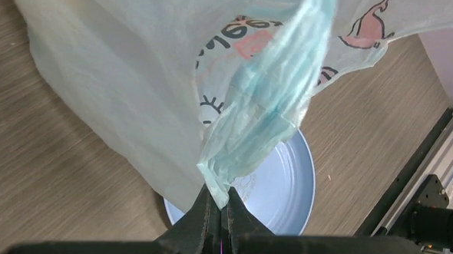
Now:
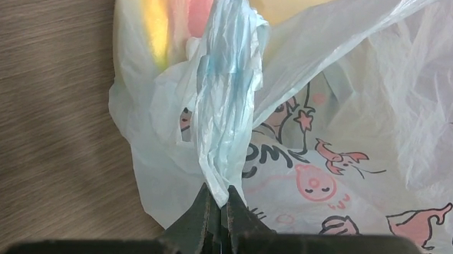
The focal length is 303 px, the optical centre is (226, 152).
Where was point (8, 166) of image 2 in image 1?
out of view
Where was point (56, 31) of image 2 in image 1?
out of view
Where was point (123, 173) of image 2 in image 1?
[37, 154]
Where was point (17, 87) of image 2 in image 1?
out of view
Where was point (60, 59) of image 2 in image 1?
out of view
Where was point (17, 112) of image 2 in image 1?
out of view
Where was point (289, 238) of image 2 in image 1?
on the gripper
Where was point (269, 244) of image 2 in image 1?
on the gripper
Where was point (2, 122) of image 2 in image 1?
out of view
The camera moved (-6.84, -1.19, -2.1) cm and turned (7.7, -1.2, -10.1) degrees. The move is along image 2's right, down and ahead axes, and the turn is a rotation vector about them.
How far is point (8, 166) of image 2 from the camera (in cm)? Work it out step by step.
Match in image 1: out of view, so can't triangulate
Depth ≈ 25.9 cm
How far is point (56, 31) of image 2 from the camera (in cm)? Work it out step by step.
Match in image 1: out of view, so can't triangulate
Depth ≈ 28.7 cm
